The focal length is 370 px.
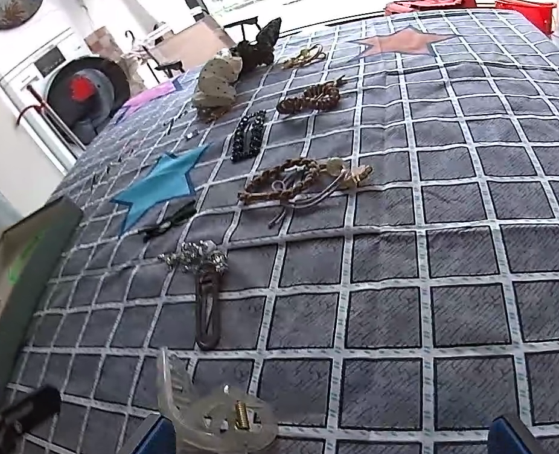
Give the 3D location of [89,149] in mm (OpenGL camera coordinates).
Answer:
(-353, 161, -623)

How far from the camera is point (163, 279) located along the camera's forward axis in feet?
0.856

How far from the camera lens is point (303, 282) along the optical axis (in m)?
0.208

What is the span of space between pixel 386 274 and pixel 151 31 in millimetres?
2270

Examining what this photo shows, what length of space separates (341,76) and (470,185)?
0.214 m

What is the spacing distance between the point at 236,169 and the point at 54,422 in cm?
25.5

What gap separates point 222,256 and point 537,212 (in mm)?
200

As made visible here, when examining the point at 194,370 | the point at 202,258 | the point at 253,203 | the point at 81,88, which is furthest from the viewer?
the point at 81,88

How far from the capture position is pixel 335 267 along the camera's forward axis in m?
0.207

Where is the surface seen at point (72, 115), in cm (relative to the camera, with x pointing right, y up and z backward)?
(-107.1, 63.5, -166.4)

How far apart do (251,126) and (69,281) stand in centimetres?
23.4

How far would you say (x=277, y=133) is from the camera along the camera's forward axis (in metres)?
0.340

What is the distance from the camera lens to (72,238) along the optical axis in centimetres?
39.0

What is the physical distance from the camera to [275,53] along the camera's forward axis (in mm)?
554

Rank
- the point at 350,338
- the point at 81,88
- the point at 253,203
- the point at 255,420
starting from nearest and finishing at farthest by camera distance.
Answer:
the point at 255,420 < the point at 350,338 < the point at 253,203 < the point at 81,88

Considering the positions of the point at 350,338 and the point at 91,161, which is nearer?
the point at 350,338

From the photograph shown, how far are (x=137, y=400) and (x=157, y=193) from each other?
8.49 inches

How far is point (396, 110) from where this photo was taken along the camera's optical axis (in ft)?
0.984

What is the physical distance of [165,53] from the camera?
1649 mm

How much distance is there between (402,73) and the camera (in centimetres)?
35.4

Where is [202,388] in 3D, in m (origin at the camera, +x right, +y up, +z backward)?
(-0.044, -0.085, -0.185)

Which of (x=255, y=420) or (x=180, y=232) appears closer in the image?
(x=255, y=420)

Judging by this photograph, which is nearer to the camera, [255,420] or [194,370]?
[255,420]
